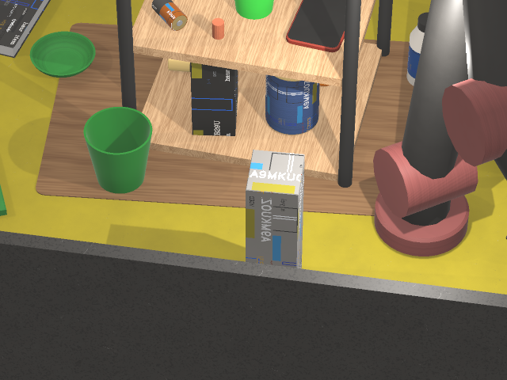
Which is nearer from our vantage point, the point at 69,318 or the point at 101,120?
the point at 69,318

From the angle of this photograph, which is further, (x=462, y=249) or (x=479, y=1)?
(x=462, y=249)

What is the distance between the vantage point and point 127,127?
2.88 m

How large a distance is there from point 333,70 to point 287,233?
0.837ft

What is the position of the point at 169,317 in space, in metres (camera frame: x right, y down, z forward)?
(-0.103, 0.155, 2.589)

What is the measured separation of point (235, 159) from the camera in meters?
2.91

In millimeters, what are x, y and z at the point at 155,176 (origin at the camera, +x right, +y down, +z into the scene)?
(-133, -19, 2896)

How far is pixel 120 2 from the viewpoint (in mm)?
2735

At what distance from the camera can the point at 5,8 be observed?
3108 mm

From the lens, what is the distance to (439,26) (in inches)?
98.12

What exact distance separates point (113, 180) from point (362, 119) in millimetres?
369

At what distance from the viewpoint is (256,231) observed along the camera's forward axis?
2.64 meters

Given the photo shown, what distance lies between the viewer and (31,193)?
2.88 m

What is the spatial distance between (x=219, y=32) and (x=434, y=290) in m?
0.52

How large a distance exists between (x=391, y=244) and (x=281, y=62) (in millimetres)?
280

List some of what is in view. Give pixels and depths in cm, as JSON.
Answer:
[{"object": "box", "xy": [275, 209], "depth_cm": 260.5}, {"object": "battery", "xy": [170, 13], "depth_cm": 280.5}]

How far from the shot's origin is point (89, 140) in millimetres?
2845
